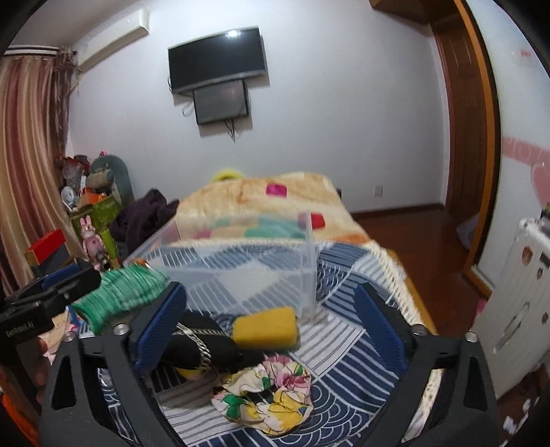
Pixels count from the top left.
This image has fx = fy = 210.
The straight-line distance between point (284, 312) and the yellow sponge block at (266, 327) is 2.6 cm.
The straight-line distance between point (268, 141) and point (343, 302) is 146.7 cm.
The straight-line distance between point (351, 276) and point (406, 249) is 133.6 cm.
